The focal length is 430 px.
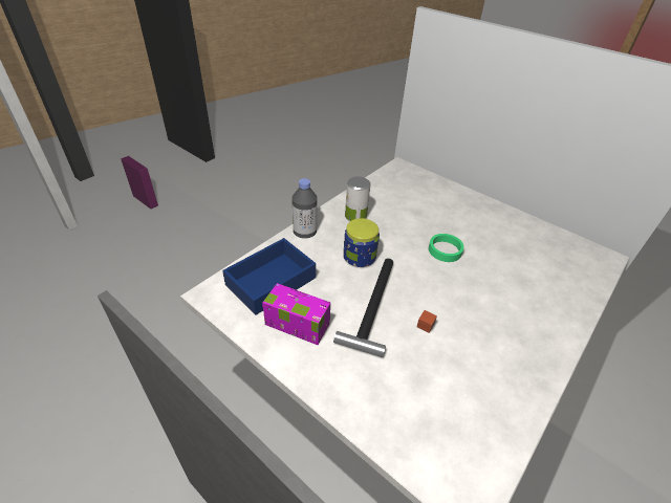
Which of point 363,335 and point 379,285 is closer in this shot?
point 363,335

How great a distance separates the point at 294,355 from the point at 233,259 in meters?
1.54

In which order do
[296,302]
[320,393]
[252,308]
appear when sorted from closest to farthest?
[320,393] < [296,302] < [252,308]

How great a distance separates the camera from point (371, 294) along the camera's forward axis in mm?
1027

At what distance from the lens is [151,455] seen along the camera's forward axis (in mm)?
1574

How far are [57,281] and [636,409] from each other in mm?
2773

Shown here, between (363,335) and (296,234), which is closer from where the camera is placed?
(363,335)

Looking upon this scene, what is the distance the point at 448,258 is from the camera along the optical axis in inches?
44.69

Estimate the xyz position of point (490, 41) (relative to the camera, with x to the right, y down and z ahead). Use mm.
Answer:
(417, -567, 1150)

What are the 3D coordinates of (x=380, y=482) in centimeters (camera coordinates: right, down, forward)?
(16.1, 83.4, 153.8)

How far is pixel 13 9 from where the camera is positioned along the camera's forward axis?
7.153ft

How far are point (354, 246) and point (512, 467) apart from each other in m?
0.57

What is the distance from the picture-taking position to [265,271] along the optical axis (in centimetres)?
108.4

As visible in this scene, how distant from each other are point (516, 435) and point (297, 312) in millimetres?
481

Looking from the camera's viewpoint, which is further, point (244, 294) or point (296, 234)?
point (296, 234)

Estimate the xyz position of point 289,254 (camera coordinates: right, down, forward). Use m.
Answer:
(-0.119, 0.007, 1.114)

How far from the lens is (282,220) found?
2.64 metres

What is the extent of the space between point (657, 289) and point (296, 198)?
2248 millimetres

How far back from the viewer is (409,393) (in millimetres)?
853

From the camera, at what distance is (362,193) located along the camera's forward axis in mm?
1182

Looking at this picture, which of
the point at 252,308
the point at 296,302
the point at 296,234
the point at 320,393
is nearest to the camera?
the point at 320,393

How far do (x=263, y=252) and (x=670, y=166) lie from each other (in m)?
1.01

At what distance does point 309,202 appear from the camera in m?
1.12
